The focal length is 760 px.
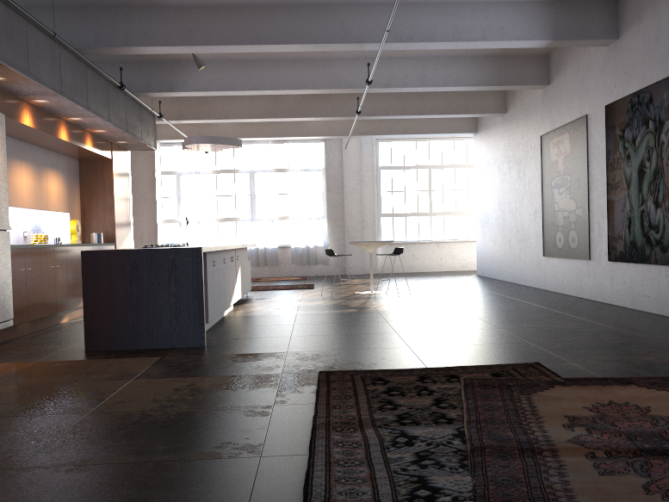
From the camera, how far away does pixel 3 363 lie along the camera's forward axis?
6733 mm

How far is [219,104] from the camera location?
1543cm

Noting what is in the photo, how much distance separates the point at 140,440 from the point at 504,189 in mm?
13060

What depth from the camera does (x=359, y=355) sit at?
6.50 metres

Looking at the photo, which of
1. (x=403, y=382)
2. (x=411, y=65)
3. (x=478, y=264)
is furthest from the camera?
(x=478, y=264)

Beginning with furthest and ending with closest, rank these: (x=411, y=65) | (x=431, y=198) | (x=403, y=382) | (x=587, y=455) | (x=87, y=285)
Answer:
1. (x=431, y=198)
2. (x=411, y=65)
3. (x=87, y=285)
4. (x=403, y=382)
5. (x=587, y=455)

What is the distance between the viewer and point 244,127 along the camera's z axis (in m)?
18.3

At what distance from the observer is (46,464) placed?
3546 millimetres

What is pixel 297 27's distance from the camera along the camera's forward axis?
967cm

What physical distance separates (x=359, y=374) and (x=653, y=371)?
2.07m

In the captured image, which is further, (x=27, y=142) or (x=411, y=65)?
(x=411, y=65)

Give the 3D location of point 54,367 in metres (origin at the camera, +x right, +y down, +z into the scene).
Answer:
(-2.33, 0.97, 6.44)

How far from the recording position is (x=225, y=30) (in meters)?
9.64

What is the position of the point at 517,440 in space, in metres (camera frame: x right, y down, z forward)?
(0.86, 0.89, 3.55)

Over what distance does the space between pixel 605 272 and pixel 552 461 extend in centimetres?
782

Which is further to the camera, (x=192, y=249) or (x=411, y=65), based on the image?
(x=411, y=65)

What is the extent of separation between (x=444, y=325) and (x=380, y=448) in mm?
5054

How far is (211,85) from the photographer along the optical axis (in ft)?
41.2

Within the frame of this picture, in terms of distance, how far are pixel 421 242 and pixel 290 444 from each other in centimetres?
1783

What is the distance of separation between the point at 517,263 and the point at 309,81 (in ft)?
18.5

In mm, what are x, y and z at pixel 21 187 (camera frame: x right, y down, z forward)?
(-4145, -841, 10247)

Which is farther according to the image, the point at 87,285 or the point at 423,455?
the point at 87,285

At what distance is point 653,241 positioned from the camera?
889 centimetres
